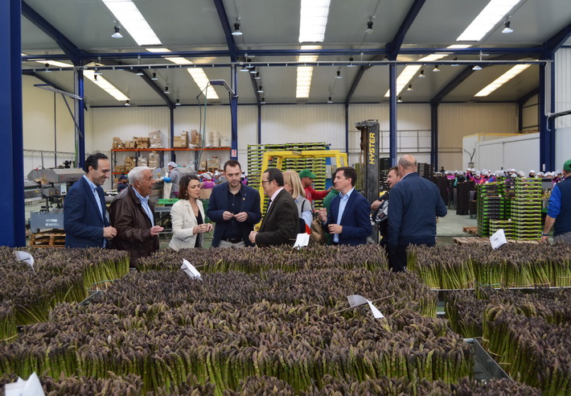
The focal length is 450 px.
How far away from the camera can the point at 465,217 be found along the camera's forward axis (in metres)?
14.2

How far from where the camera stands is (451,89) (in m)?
19.8

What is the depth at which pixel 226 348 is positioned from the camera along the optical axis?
59.9 inches

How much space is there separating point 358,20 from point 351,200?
9330 millimetres

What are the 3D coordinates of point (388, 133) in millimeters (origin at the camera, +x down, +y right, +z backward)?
(-3240, 5132, -22750)

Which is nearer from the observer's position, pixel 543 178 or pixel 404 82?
pixel 543 178

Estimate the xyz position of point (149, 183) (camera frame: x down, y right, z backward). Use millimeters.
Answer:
(-122, -1181, -3939)

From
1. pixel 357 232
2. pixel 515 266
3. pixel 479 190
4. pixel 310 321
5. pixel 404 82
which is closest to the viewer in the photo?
pixel 310 321

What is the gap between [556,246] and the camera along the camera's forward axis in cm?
316

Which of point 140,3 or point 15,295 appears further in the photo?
point 140,3

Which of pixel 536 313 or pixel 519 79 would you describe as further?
pixel 519 79

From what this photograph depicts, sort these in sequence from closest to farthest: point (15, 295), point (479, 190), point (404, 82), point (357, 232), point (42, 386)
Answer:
point (42, 386), point (15, 295), point (357, 232), point (479, 190), point (404, 82)

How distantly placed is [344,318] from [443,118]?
2225 centimetres

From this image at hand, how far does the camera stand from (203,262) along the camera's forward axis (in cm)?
285

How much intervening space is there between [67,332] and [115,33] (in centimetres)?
1148

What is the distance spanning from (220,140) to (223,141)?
0.15 metres

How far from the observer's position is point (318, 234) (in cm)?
489

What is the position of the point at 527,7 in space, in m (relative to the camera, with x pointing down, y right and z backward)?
(-4.83, 6.14, -11.55)

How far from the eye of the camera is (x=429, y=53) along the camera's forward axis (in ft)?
45.0

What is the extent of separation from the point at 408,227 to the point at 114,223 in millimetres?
2632

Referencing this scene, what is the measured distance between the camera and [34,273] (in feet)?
7.91

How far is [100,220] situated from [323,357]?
9.61ft

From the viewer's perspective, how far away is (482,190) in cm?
966
